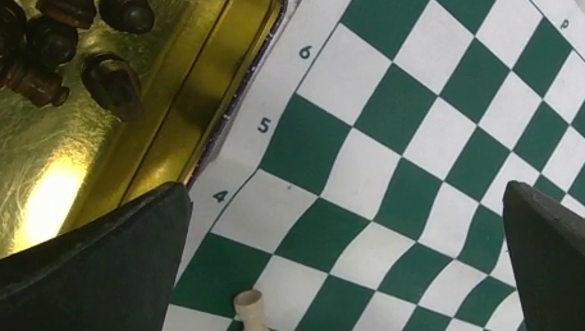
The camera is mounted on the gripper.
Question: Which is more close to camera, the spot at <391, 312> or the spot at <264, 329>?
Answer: spot at <264, 329>

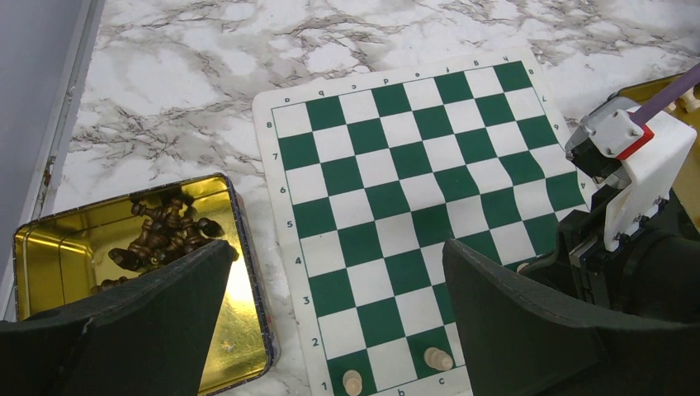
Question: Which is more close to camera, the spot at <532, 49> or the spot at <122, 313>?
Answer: spot at <122, 313>

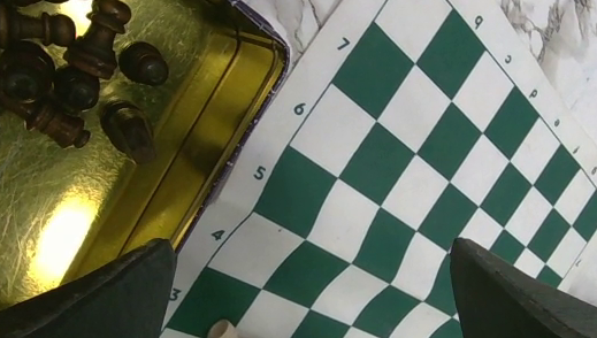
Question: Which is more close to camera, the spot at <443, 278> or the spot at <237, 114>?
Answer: spot at <237, 114>

